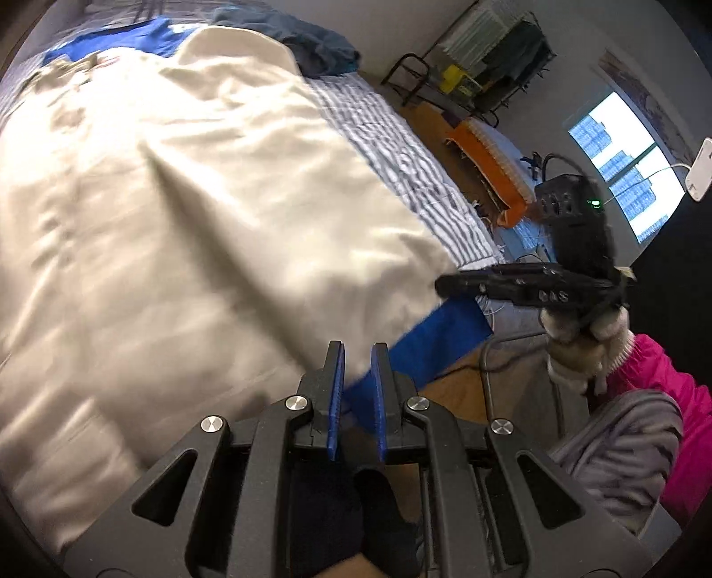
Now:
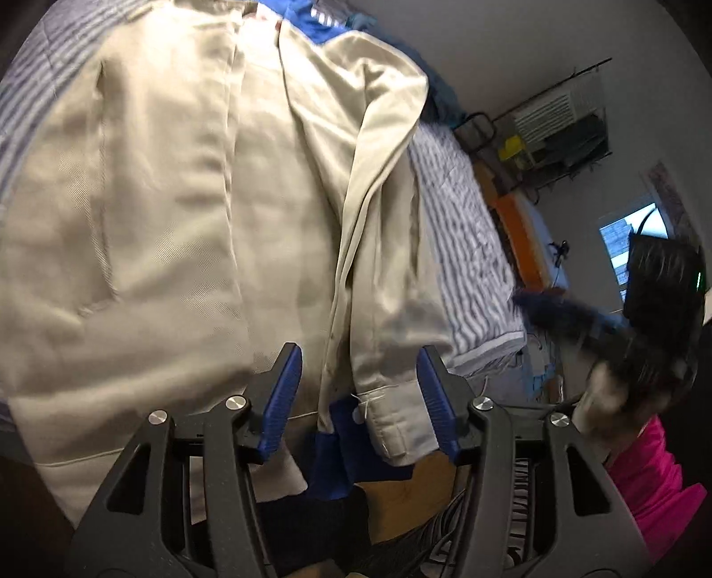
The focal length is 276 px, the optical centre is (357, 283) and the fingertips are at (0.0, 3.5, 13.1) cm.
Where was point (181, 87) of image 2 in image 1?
[34, 169]
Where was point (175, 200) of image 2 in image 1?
[30, 266]
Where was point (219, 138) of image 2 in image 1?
[55, 198]
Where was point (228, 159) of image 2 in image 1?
[67, 210]
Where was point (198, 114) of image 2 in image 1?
[44, 185]
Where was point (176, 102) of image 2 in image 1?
[30, 184]
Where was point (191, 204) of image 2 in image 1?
[37, 265]
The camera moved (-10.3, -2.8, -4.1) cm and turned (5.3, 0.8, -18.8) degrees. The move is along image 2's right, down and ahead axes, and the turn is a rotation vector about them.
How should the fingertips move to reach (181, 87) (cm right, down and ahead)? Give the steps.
In image 1: (34, 169)
Lens distortion: too large to triangulate
Depth by eye ≈ 13.3 cm
Right of the camera ≈ -13.1 cm
Down from the camera ≈ -14.6 cm
Offset = (right, down, depth) − fingertips = (-13.1, -14.6, 13.3) − (0.0, 3.5, 13.1) = (-13.1, -18.1, 0.2) cm
Between the fingers? no
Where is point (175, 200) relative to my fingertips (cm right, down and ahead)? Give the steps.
In image 1: (30, 266)
Lens distortion: too large to triangulate
Depth by eye ≈ 11.6 cm
Right of the camera ≈ -9.5 cm
Down from the camera ≈ -4.3 cm
Offset = (right, down, depth) − fingertips = (-9.5, -4.3, 11.6) − (0.0, 3.5, 13.1) = (-9.5, -7.8, -1.5) cm
Between the fingers? no
